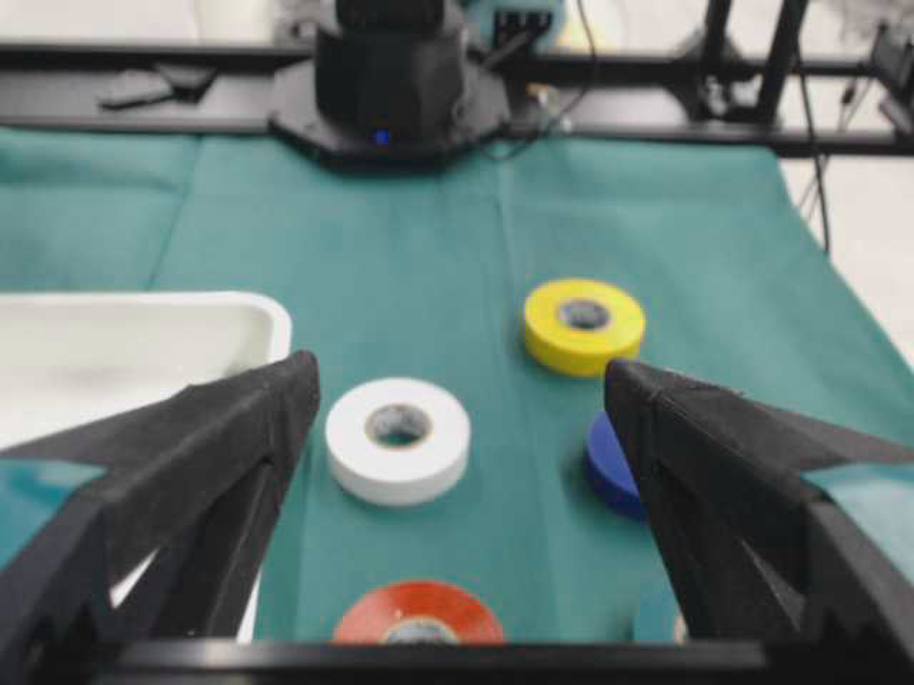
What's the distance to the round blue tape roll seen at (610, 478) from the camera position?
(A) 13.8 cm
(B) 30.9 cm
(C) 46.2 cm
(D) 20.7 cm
(C) 46.2 cm
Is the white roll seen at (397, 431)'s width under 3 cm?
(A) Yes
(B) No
(B) No
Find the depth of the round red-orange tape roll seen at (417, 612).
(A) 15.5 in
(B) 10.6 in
(A) 15.5 in
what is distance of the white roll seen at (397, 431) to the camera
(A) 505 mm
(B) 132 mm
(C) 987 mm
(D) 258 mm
(A) 505 mm
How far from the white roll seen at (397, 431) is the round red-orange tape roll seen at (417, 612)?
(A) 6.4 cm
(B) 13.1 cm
(B) 13.1 cm
